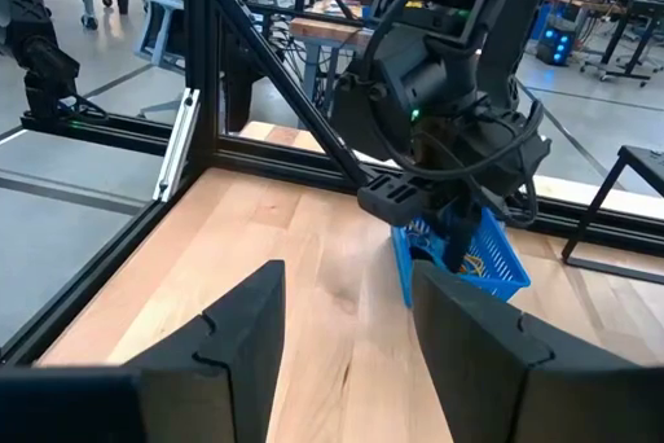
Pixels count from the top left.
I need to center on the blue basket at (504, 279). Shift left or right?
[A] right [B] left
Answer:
A
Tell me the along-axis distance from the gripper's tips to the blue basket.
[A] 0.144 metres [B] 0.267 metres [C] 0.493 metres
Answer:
B
